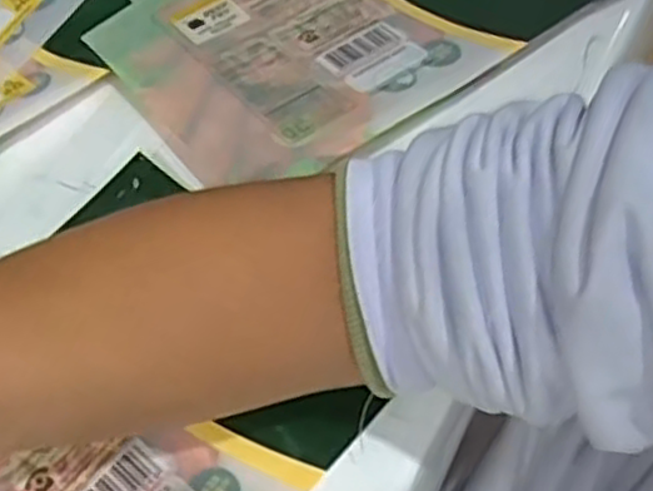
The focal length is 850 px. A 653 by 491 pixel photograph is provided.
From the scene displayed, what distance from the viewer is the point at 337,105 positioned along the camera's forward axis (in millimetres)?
408

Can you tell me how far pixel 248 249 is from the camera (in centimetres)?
26.4

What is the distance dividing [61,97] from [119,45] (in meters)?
0.042

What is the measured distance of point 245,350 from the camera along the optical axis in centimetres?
27.4

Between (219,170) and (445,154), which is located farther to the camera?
(219,170)

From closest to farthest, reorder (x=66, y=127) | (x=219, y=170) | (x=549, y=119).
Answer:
(x=549, y=119), (x=219, y=170), (x=66, y=127)

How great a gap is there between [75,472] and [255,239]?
5.30 inches

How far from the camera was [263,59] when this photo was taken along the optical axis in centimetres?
43.5

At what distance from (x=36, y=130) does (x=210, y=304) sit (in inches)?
8.75

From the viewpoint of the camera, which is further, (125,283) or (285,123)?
(285,123)

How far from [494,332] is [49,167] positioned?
0.882ft

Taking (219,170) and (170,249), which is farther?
(219,170)

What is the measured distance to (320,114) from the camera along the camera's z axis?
405mm

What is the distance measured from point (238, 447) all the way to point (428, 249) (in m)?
0.127

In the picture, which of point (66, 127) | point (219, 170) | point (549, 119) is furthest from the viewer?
point (66, 127)

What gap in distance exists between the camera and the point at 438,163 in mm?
262

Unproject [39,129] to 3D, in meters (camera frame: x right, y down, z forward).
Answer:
(-0.150, -0.061, 0.439)

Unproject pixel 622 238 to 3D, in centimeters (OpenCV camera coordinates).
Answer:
(7.2, -0.2, 21.1)

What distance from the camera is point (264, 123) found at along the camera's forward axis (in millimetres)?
405

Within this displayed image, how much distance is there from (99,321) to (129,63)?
22.0 cm

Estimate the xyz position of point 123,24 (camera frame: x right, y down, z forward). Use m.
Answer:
(-0.113, -0.122, 0.464)

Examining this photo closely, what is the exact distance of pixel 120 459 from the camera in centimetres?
33.1

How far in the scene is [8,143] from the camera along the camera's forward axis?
1.428 ft
